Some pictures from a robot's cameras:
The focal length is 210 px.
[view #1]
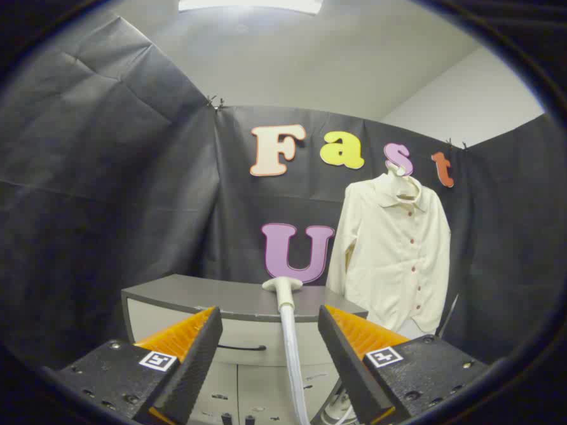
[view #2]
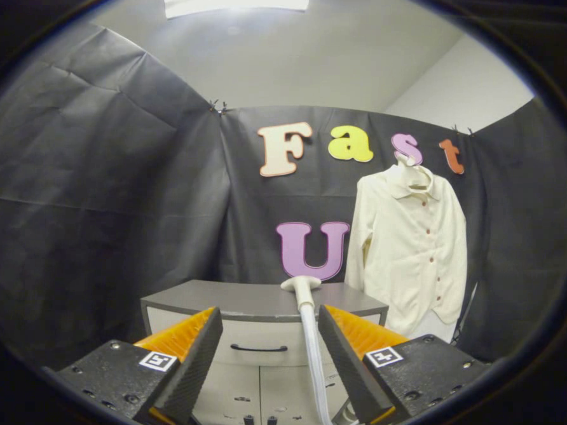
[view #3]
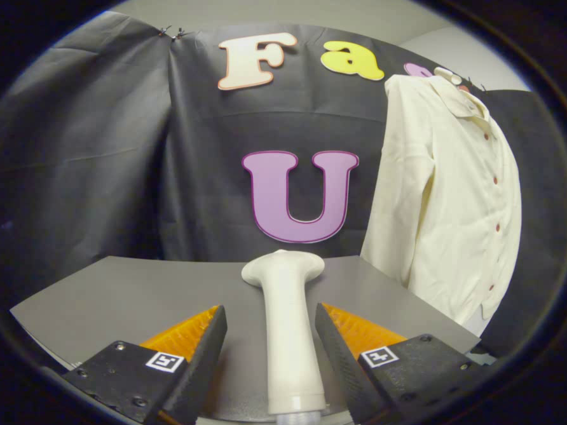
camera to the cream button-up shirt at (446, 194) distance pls 21.7 cm
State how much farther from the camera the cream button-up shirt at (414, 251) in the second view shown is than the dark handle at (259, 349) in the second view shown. 19.7 cm
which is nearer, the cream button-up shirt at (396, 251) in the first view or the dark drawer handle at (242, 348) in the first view the dark drawer handle
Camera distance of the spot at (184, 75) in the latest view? 47.9 cm
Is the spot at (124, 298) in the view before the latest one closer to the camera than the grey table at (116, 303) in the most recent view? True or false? false
